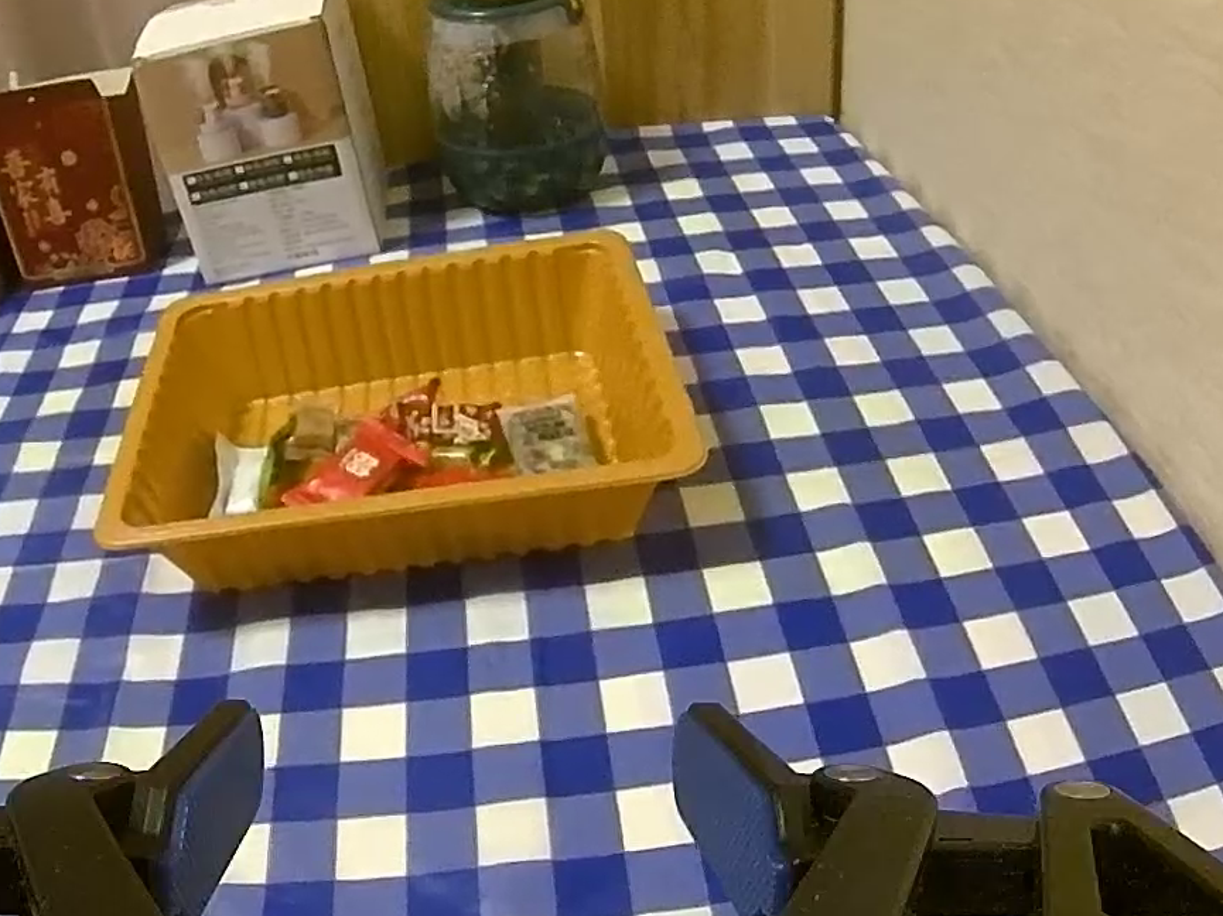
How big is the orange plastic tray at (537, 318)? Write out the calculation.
Physical span ≈ 27.2 cm
Edge pixels: (117, 458), (677, 375)
Apparent span = sqrt((677 - 117)^2 + (458 - 375)^2) = 566 px
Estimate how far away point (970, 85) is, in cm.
60.6
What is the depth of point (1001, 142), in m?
0.58
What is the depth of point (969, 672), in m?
0.41
